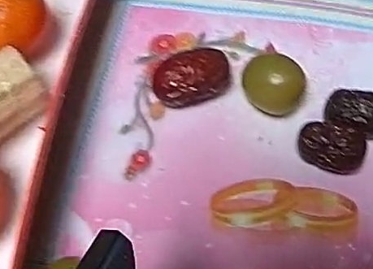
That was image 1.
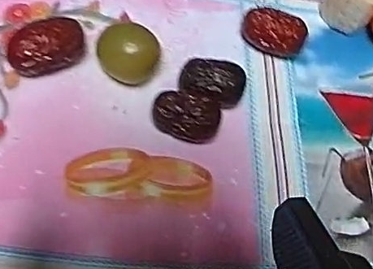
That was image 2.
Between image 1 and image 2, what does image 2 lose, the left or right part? Left
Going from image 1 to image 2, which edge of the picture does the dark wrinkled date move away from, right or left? Right
